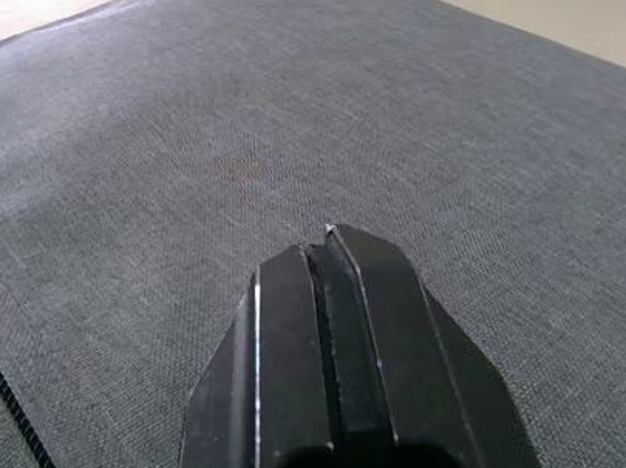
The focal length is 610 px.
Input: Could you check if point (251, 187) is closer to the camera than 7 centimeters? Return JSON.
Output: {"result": false}
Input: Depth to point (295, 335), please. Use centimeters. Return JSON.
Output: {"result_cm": 6.5}
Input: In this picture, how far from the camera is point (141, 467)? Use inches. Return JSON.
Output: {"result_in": 3.4}
